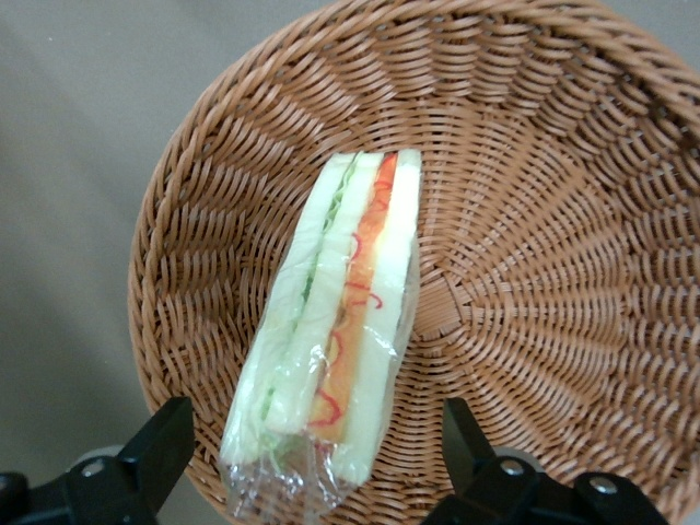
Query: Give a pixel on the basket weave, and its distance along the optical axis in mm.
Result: (547,219), 219 mm
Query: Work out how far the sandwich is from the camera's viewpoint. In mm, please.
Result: The sandwich is at a depth of 149 mm.
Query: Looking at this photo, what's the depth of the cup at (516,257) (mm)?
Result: I don't see any cup in this image.
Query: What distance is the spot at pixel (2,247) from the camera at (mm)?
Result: The depth of the spot at pixel (2,247) is 260 mm.
